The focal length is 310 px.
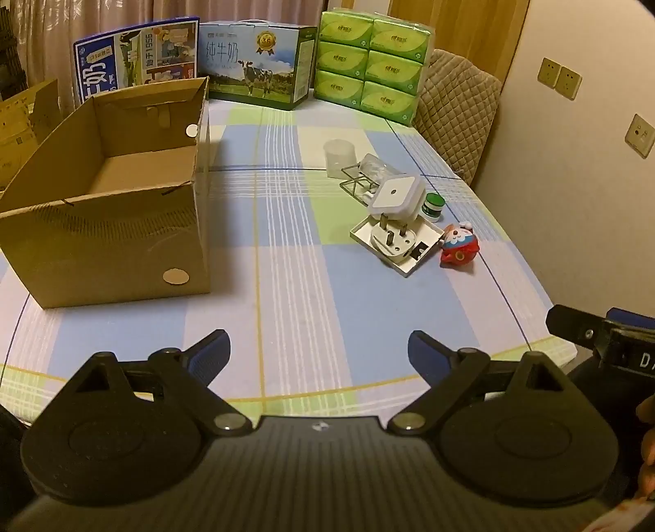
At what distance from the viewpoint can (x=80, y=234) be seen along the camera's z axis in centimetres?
18.9

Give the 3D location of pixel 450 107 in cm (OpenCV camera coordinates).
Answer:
(41.3, -48.1, 82.5)

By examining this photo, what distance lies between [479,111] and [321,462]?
3.571 ft

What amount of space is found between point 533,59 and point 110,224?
1.182m

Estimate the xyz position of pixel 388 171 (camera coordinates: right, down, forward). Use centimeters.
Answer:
(9.2, -11.9, 39.7)

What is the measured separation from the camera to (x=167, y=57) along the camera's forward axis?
19.16 inches

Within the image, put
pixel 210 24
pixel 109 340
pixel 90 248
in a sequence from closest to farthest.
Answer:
pixel 90 248 → pixel 109 340 → pixel 210 24

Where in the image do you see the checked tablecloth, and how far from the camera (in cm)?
(295, 295), 31.0 cm

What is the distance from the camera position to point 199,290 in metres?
0.285

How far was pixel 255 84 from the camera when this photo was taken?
2.011 feet

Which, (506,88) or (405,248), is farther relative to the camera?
(506,88)

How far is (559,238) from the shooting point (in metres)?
0.722

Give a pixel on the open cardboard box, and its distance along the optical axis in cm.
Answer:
[111,197], 17.9 cm

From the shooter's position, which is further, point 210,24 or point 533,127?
point 533,127

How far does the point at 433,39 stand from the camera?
541mm

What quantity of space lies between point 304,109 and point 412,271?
0.499 metres

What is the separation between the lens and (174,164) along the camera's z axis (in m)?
0.443

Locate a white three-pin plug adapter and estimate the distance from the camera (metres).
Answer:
(389, 242), 0.345 metres

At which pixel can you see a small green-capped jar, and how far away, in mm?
(434, 207), 407 mm

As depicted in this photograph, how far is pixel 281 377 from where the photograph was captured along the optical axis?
0.247 m

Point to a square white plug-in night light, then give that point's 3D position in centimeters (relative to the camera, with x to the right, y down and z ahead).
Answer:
(395, 197), at (8.9, -7.3, 34.8)

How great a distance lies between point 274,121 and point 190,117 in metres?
0.201

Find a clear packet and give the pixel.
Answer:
(379, 168)
